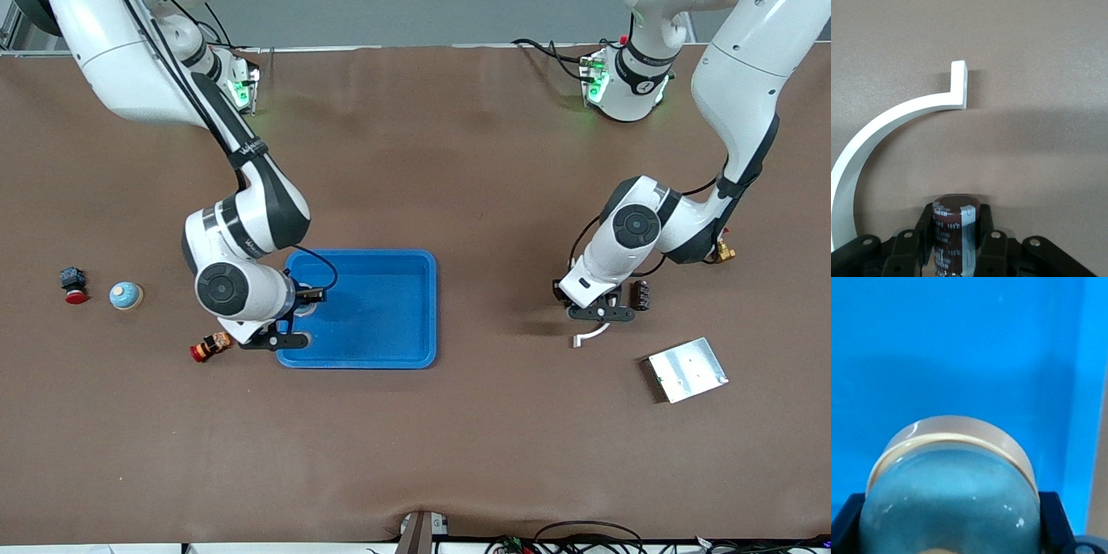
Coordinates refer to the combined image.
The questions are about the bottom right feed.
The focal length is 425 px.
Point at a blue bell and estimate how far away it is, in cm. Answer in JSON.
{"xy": [953, 523], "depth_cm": 11.7}
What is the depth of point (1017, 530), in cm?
12.2
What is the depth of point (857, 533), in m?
0.135
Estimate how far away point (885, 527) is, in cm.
12.0
